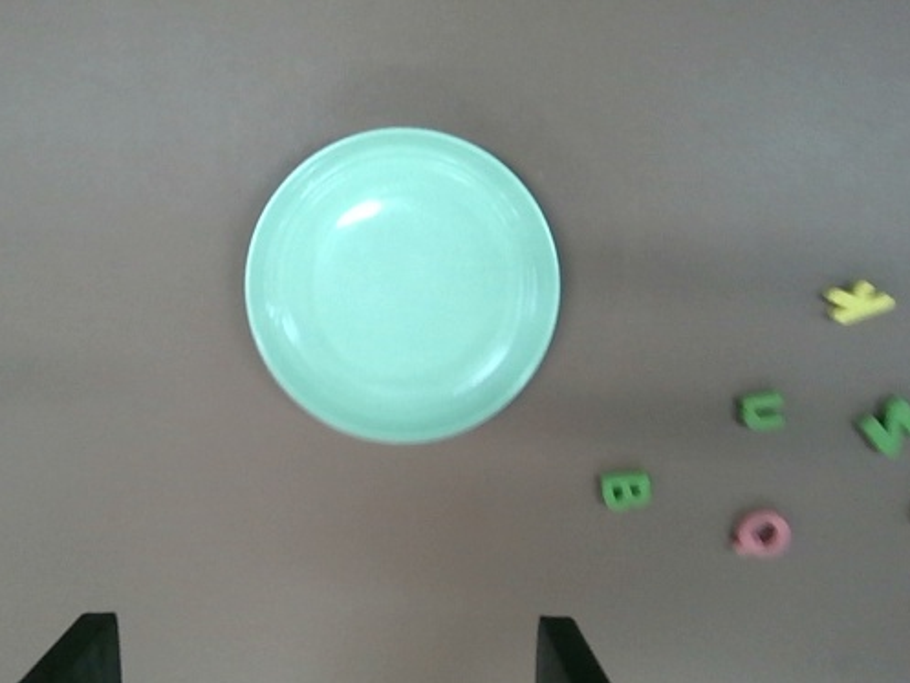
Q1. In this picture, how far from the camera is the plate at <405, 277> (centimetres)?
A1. 46.9 cm

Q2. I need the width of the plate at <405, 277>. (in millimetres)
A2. 198 mm

